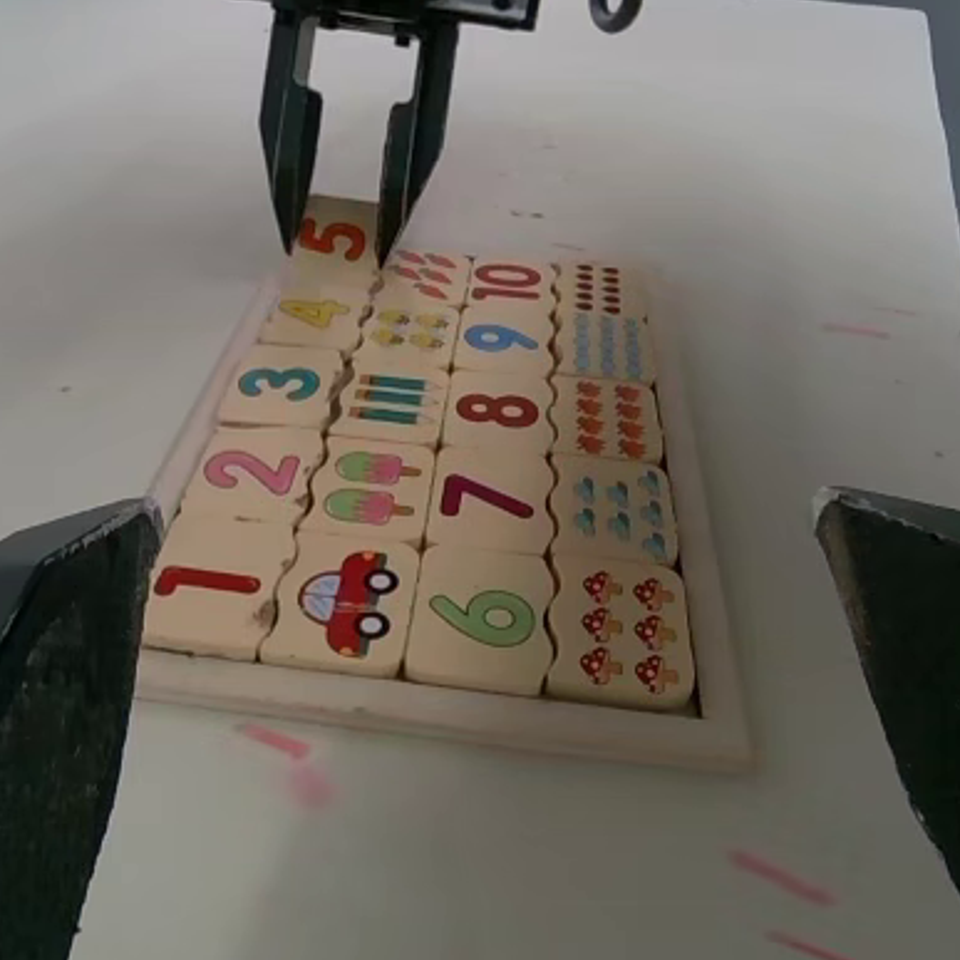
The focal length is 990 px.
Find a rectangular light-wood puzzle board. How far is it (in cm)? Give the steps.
Pixel: (430, 489)
Edge pixels: (176, 440), (705, 511)
Span in the image = √((705 − 176)² + (511 − 440)²) = 534 px
Real span ≈ 12.9 cm
Distance from the camera = focal length × real span / span in the image = 990 × 12.9 / 534 = 23.9 cm
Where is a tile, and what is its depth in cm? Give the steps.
Pixel: (346, 594)
Edge pixels: (279, 594), (411, 613)
Span in the image = √((411 − 279)² + (613 − 594)²) = 133 px
Real span ≈ 2.7 cm
Distance from the camera = focal length × real span / span in the image = 990 × 2.7 / 133 = 20.1 cm
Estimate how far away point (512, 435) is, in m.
0.250
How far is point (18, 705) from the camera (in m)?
0.068
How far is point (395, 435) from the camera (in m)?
0.248
